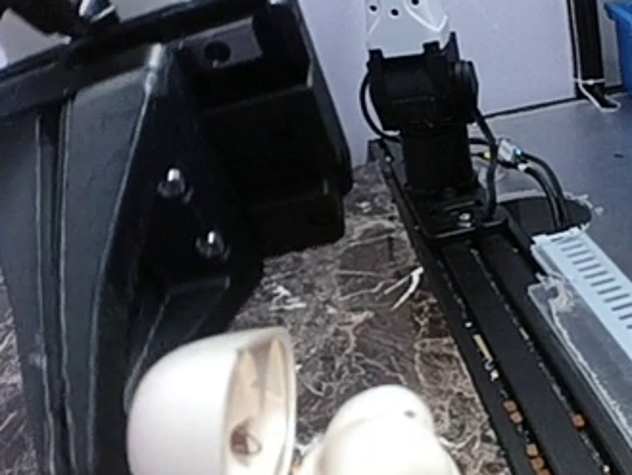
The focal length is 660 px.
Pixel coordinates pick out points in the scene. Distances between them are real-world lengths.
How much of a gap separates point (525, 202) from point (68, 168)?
48.8 cm

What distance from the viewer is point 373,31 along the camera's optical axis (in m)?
0.508

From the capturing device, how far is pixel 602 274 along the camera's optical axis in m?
0.425

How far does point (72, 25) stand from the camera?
0.457ft

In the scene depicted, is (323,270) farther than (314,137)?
Yes

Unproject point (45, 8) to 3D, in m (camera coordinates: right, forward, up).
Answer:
(-0.057, 0.124, 0.047)

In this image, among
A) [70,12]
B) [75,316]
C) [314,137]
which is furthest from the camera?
[314,137]

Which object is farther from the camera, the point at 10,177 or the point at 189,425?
the point at 10,177

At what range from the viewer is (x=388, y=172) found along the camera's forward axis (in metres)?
0.697

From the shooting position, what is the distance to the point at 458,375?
0.373 m

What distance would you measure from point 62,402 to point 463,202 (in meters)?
0.480

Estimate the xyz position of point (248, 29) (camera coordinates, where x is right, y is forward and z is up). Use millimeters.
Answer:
(-15, 141, 46)

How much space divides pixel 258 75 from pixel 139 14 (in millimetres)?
33

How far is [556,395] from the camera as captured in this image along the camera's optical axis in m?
0.336

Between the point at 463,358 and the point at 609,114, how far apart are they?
0.470 m

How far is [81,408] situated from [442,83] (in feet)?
1.499

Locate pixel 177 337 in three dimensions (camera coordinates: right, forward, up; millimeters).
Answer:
(-31, 143, -22)

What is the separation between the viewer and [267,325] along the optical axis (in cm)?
47.2

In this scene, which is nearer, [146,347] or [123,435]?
[123,435]

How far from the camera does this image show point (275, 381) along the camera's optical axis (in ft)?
0.306

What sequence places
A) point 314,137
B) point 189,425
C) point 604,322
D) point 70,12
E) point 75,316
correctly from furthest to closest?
point 604,322 → point 314,137 → point 70,12 → point 75,316 → point 189,425

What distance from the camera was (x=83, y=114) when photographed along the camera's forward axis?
0.128 metres

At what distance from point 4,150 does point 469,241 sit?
0.431 m
